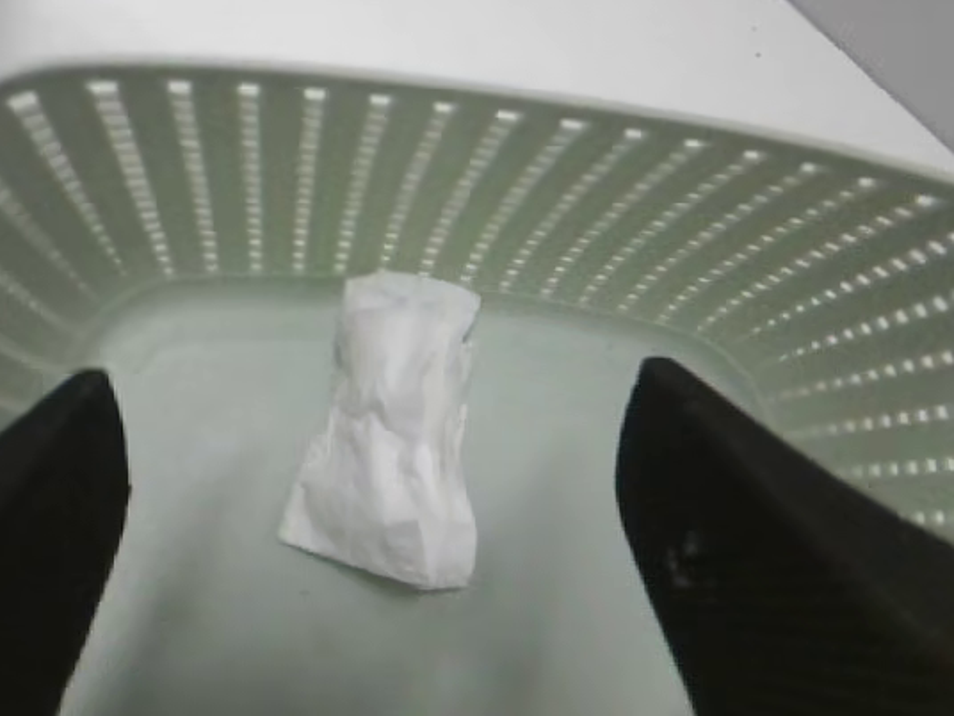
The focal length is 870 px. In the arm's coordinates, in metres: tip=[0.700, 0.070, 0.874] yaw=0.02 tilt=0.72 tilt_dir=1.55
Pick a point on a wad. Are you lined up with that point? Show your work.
Wad: pixel (369, 394)
Spot straight below the gripper: (362, 469)
Error right in the image: about 0.001 m
Error up in the image: about 0.017 m
Image right, in the arm's axes = (cos(yaw), sin(yaw)) = (cos(0.02), sin(0.02)) = (1.000, 0.020)
Image up, in the arm's axes = (-sin(yaw), cos(yaw)) = (-0.020, 1.000)
Move = error right * image right + error up * image up = 0.001 * (1.000, 0.020) + 0.017 * (-0.020, 1.000) = (0.001, 0.017) m
New position = tip + move = (0.700, 0.070) + (0.001, 0.017) = (0.701, 0.087) m
Length of the move = sqrt(0.001^2 + 0.017^2) = 0.017 m
Lined up (within 0.02 m)? 0.017 < 0.02, so yes
